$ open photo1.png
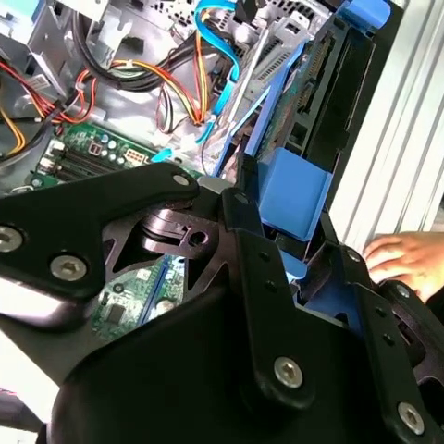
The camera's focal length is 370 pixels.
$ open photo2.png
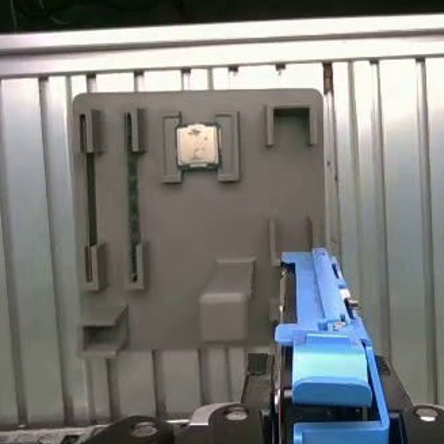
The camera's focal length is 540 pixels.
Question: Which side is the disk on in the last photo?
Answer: right

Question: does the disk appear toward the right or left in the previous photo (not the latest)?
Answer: right

